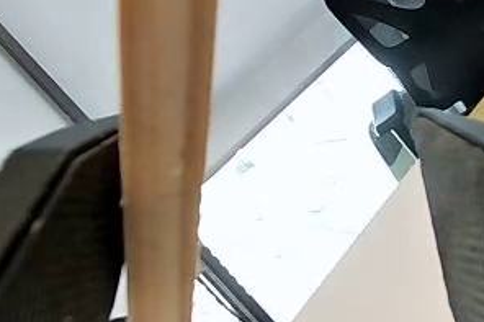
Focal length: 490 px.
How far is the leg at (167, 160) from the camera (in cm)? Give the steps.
Physical size ≈ 1.2 cm
Opposite edges: (119, 157), (206, 164)
Size in pixels = √((206 − 119)² + (164 − 157)²) = 87 px
Distance = focal length × physical size / size in pixels = 490 × 1.2 / 87 = 6.8 cm
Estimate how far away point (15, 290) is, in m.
0.058
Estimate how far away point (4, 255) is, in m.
0.058
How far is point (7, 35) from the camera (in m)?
1.409
